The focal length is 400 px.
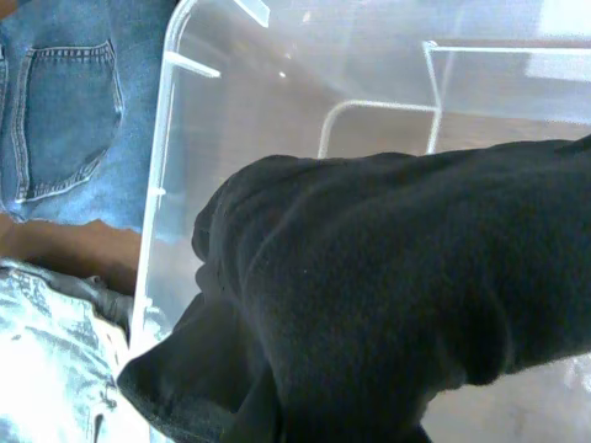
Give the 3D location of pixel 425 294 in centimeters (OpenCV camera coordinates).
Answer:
(2.8, 1.6, 8.6)

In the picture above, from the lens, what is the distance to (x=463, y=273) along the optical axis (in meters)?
0.087

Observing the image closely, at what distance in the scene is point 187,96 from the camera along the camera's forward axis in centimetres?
18.3

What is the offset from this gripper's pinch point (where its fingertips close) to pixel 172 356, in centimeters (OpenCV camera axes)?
(-3.7, 0.4, 2.1)

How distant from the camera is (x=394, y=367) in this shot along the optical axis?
0.273 ft

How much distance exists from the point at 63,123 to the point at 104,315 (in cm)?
18.2

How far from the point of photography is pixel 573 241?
0.289 feet

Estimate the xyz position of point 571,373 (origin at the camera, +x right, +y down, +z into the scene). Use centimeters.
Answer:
(15.4, 8.5, 21.7)

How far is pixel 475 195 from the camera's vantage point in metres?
0.096

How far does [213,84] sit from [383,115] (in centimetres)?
12.1

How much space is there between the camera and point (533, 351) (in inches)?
3.57

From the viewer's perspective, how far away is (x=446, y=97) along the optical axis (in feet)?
0.794

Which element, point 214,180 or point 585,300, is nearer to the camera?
point 585,300

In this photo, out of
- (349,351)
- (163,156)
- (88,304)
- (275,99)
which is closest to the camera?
(349,351)

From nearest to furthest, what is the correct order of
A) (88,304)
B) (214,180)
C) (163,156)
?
(163,156) → (214,180) → (88,304)

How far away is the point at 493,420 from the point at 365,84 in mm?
221

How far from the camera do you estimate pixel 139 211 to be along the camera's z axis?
315 millimetres

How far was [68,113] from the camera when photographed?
14.63 inches

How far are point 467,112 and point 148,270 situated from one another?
201mm

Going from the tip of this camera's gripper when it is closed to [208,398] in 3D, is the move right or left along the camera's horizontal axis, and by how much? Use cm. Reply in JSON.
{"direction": "left", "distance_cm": 2.6}

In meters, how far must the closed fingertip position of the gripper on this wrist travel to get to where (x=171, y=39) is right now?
0.144

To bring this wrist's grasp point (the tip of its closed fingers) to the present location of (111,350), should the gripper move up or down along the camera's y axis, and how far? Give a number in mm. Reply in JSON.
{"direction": "down", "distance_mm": 73}

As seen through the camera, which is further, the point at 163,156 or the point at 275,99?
the point at 275,99

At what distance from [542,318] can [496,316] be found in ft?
0.037

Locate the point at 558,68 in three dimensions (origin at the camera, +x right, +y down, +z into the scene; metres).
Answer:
(0.141, -0.082, 0.209)

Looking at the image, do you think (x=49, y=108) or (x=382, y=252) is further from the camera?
(x=49, y=108)

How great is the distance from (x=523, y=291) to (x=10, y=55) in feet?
1.623
